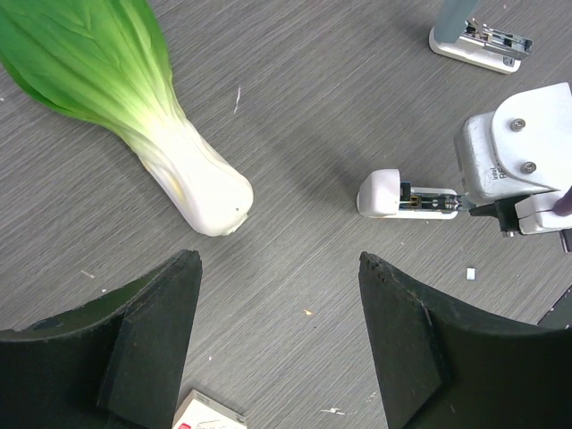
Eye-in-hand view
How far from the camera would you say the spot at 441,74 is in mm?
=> 351
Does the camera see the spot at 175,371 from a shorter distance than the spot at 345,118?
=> yes
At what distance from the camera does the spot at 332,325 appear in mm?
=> 320
